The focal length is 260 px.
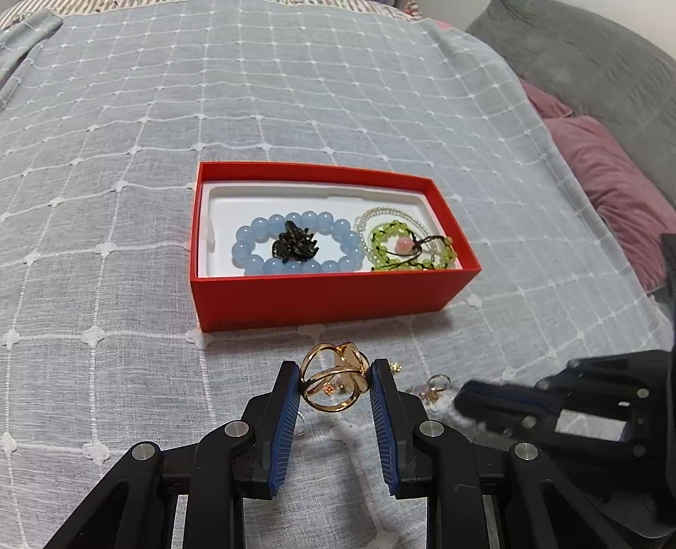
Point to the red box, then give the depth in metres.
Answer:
[321,302], 0.179 metres

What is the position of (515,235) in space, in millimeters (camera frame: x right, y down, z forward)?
(222, -60, 340)

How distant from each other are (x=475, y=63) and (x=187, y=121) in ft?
2.205

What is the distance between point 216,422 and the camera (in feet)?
0.483

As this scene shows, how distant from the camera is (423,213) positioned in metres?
0.237

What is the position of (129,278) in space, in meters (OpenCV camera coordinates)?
(-0.143, -0.004, 0.176)

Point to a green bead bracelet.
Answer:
(408, 247)

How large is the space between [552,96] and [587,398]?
1.203 metres

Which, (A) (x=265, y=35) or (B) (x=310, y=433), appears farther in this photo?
(A) (x=265, y=35)

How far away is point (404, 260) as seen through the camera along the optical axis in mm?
206

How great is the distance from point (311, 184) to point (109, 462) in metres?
0.222

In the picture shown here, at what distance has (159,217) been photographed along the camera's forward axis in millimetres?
212

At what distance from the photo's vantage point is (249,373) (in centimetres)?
17.0

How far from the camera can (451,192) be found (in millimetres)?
355

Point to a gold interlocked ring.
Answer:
(334, 382)

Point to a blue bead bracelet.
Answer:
(296, 247)

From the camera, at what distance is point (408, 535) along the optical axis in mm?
130

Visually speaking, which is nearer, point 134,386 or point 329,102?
point 134,386

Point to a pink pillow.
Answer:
[613,190]

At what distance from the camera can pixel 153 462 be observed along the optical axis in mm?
61

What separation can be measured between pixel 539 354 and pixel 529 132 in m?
0.532

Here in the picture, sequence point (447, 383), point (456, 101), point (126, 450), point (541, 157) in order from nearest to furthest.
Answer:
point (126, 450) < point (447, 383) < point (541, 157) < point (456, 101)
